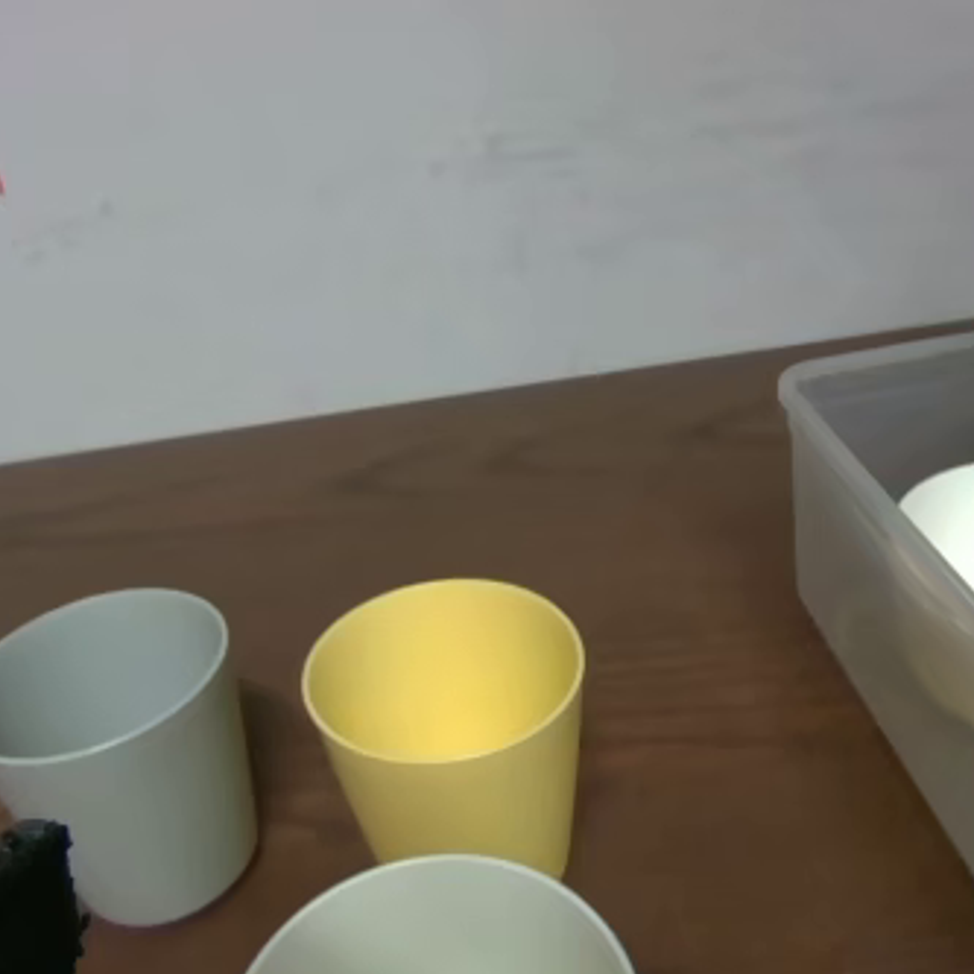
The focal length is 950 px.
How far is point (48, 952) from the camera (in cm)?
9.0
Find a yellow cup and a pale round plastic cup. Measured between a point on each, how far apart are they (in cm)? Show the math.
Yellow cup: pixel (440, 677), depth ≈ 30.0 cm
Pale round plastic cup: pixel (89, 718), depth ≈ 30.5 cm
Difference across the image ≈ 11.5 cm
Depth difference = 30.5 - 30.0 = 0.5 cm
Straight-line distance = sqrt(difference across the image^2 + depth difference^2) = sqrt(11.5^2 + 0.5^2) = 11.5 cm
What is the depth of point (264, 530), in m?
0.488
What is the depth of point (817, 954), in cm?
26.4
